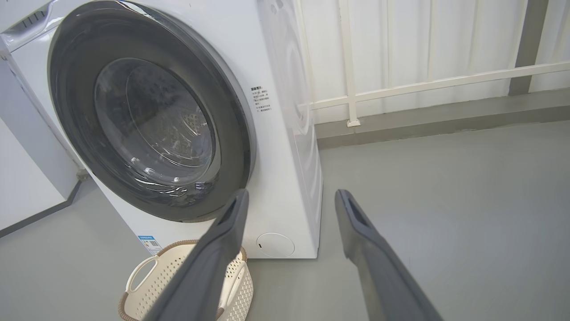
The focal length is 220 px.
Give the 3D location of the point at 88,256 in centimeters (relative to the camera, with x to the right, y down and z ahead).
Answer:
(-80.4, 39.5, 86.6)

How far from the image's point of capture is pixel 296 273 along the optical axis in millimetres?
589

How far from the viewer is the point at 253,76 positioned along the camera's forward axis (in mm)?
387

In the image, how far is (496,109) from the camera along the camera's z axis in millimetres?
1037

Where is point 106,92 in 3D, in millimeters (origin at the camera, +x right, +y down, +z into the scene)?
(-395, -150, 473)

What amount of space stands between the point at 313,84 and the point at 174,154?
2.810 ft

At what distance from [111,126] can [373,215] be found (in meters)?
0.78

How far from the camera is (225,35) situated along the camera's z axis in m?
0.36

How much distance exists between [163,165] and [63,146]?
1.52 meters

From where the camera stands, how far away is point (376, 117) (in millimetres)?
1279

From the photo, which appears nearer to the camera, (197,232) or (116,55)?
(116,55)

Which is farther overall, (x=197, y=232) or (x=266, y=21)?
(x=197, y=232)

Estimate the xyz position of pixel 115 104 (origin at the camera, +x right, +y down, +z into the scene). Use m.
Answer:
(-0.397, -0.131, 0.504)

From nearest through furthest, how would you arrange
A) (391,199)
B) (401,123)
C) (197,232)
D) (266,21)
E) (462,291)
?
(266,21), (462,291), (197,232), (391,199), (401,123)

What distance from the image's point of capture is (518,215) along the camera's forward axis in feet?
1.90

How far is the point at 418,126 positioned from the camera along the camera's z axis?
110.0cm

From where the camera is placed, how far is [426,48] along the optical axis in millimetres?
1042

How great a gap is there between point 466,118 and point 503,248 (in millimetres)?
762

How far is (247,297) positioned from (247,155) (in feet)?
1.09

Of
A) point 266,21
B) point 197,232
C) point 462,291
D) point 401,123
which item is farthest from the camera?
point 401,123

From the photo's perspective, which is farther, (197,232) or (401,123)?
(401,123)

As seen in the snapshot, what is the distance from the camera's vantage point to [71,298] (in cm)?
68.4

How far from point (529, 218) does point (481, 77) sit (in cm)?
79.1
